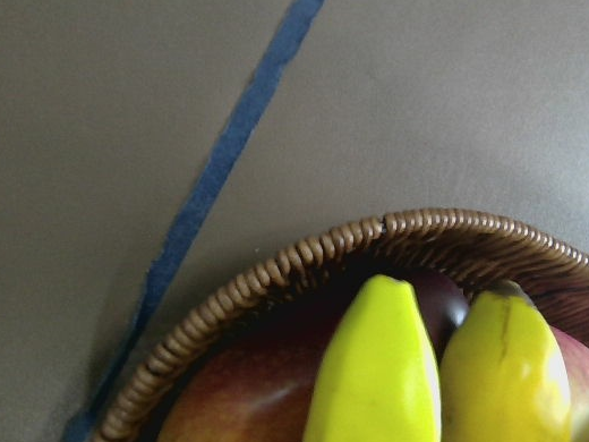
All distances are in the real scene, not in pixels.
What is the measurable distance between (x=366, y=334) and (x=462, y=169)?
11.6cm

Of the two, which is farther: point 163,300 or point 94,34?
point 163,300

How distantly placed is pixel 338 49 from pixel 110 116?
0.083 meters

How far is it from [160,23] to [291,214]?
0.268 feet

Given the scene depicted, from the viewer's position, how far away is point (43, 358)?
191mm

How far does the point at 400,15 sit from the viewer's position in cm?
19.3

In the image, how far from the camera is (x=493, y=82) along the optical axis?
214mm

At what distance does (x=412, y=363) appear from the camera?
12.8 centimetres

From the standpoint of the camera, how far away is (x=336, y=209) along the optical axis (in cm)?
20.9

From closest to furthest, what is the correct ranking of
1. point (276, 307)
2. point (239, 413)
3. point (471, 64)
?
1. point (239, 413)
2. point (276, 307)
3. point (471, 64)

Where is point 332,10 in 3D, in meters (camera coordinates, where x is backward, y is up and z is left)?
(-0.185, 0.075, -0.014)

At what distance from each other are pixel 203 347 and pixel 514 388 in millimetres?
93

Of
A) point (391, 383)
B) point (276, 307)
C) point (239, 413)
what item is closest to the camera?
point (391, 383)

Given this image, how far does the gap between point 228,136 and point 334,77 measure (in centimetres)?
4.5

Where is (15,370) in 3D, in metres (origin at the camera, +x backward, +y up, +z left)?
(-0.189, -0.052, 0.098)

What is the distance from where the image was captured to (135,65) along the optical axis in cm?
17.1

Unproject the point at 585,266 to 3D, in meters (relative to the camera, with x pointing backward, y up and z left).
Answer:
(-0.195, -0.017, -0.110)

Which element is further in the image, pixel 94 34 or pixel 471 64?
pixel 471 64

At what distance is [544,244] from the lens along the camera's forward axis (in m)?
0.185

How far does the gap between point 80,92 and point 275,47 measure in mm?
66

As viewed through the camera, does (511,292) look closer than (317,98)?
Yes

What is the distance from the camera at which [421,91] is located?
0.673ft

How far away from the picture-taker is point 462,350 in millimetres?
157
